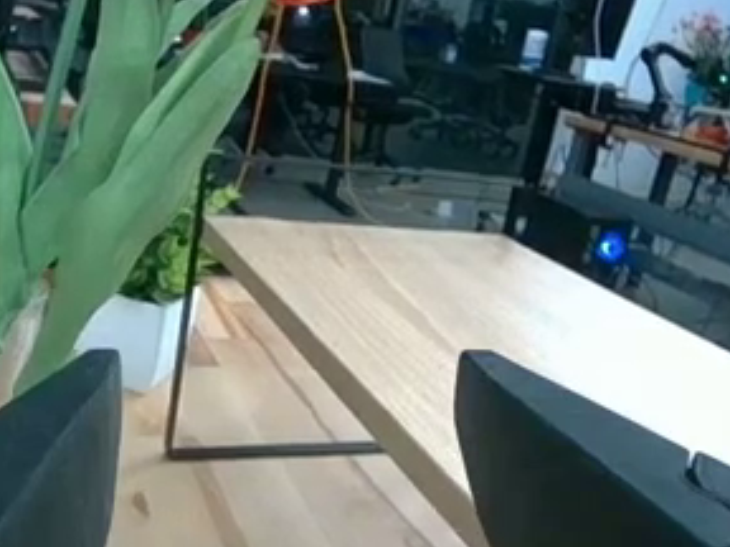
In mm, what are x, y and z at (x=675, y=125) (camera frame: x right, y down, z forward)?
(1256, -615, 3627)

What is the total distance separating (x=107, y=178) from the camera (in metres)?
0.206

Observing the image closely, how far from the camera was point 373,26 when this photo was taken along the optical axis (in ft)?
15.577

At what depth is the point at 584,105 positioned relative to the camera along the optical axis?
12.582 feet

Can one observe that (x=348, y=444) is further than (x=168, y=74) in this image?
Yes

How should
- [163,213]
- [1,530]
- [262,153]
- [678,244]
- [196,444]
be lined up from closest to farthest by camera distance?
[1,530], [163,213], [196,444], [678,244], [262,153]

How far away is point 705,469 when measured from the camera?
0.259 feet

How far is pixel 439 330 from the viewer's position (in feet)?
1.118

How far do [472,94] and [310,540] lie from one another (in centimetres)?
477.9

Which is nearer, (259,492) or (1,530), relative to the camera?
(1,530)

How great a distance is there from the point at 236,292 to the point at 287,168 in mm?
3831

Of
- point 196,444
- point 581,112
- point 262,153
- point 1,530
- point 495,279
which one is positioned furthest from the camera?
point 262,153

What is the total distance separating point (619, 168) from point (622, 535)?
153.77 inches

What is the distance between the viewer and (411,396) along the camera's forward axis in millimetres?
276

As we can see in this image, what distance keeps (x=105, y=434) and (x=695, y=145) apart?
3.495 m

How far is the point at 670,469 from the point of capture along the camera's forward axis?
7.8 centimetres

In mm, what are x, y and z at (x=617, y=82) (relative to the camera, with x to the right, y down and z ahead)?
(1089, -848, 3838)

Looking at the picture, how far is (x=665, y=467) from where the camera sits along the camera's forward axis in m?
0.079

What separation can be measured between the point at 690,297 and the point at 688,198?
1.528ft

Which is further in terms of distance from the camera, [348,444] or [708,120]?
[708,120]

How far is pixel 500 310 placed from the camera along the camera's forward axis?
1.257 feet

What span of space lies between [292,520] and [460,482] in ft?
0.771

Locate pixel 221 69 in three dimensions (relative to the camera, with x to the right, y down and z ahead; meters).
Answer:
(-0.035, -0.049, 0.194)
